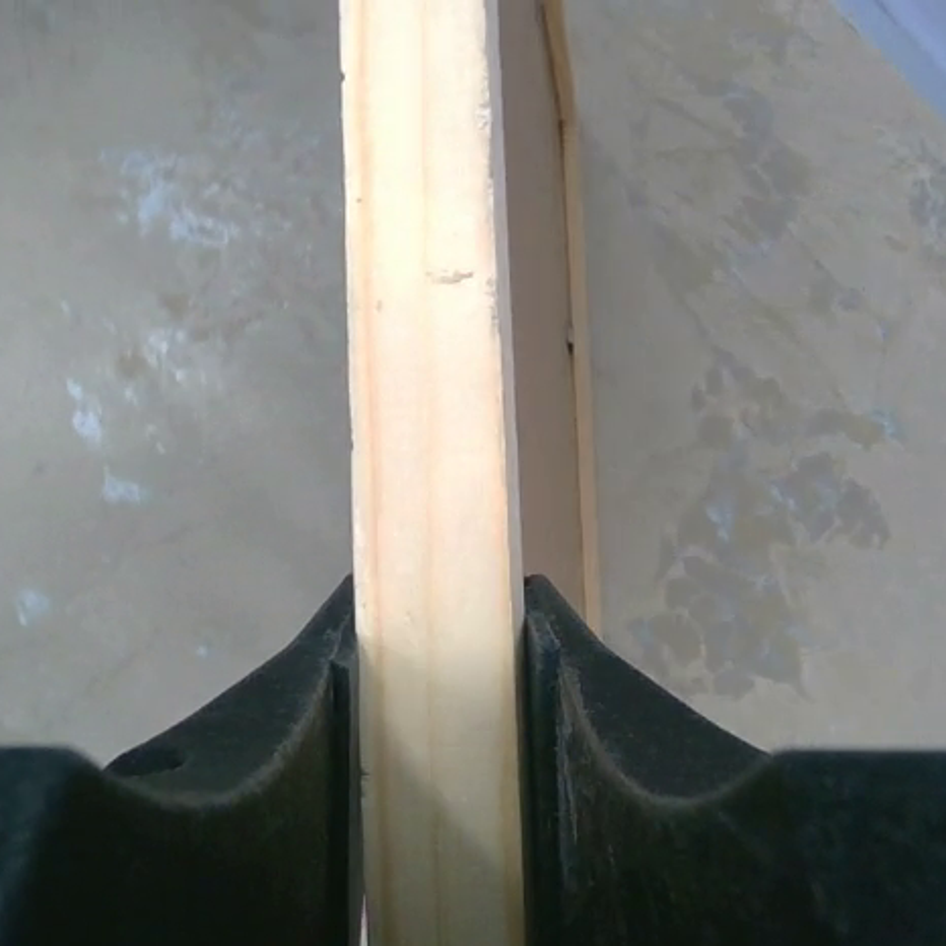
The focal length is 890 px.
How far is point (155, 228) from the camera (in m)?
0.44
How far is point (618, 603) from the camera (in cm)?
44.1
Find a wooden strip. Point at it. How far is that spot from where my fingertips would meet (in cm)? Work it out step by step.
Where the fingertips would meet: at (449, 592), depth ≈ 15.0 cm
Wooden strip: at (435, 407), depth ≈ 11.6 cm
Forward = object depth - fingertip depth = 11.6 - 15.0 = -3.4 cm
Right of the fingertips ≈ -0.1 cm
Down from the fingertips ≈ -2.8 cm
Total distance = sqrt(forward^2 + right^2 + down^2) = sqrt((-3.4)^2 + (-0.1)^2 + (-2.8)^2) = 4.4 cm
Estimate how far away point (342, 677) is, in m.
0.10
